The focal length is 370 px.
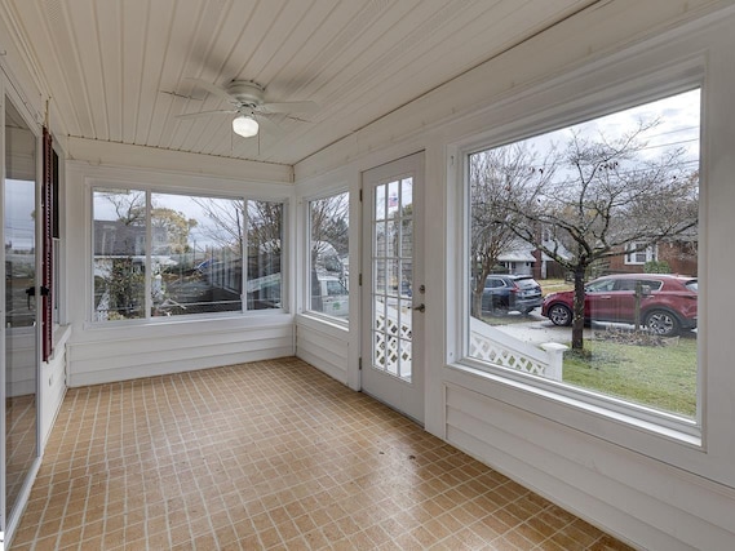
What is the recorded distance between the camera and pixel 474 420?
2513 mm

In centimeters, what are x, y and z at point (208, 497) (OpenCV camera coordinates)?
(-90, 125, 208)

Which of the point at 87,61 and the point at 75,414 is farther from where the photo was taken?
the point at 75,414

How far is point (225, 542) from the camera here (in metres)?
1.76

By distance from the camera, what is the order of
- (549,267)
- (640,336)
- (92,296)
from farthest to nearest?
1. (92,296)
2. (549,267)
3. (640,336)

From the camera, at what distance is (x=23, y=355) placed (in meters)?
1.99

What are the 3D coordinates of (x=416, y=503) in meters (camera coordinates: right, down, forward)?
(0.27, 1.25, 2.06)

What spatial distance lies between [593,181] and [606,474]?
1.48 metres

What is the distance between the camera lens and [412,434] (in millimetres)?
2854

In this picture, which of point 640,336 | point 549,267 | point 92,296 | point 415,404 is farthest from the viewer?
point 92,296

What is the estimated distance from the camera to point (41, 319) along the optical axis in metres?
2.33

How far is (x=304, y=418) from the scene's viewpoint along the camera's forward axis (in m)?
3.11

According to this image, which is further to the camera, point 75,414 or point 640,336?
point 75,414

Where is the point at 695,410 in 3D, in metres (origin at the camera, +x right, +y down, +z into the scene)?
(1.41, 0.58, 1.64)

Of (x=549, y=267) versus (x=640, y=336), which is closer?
(x=640, y=336)

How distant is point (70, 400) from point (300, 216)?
10.0 ft

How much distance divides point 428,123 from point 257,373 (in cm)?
319

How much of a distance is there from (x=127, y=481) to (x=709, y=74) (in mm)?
3529

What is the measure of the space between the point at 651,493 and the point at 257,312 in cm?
413

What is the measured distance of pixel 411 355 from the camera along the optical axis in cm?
312

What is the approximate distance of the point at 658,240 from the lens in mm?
1792

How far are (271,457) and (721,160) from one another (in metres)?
2.82

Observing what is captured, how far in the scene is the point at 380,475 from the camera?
231 centimetres
